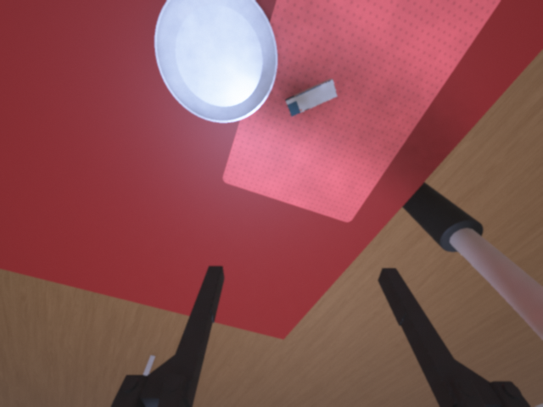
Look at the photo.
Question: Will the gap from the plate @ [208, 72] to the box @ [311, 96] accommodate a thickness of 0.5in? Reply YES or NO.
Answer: YES

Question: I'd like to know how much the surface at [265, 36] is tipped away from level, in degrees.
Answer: 42 degrees

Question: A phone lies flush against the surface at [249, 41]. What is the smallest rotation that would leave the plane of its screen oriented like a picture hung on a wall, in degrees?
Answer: 90 degrees

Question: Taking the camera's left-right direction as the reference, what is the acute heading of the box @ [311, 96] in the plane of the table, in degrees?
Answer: 23 degrees

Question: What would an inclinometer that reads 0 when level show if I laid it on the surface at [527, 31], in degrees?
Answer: 0 degrees

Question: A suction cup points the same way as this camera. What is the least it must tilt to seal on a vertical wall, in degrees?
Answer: 59 degrees

